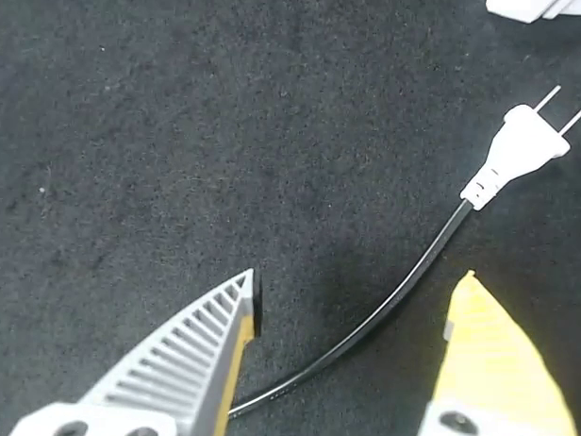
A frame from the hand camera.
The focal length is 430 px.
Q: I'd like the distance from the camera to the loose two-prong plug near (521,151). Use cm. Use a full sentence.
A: The loose two-prong plug near (521,151) has a depth from the camera of 15.8cm.
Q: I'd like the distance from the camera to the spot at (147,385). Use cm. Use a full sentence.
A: The distance from the camera to the spot at (147,385) is 8.3cm.
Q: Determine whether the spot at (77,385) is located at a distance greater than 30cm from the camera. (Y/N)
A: N
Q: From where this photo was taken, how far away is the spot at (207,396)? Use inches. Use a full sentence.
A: From the viewpoint of this photo, the spot at (207,396) is 3.3in away.
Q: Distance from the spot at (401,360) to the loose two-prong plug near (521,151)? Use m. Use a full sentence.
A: The real-world distance between the loose two-prong plug near (521,151) and the spot at (401,360) is approximately 0.088m.
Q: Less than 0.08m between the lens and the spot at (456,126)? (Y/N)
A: N
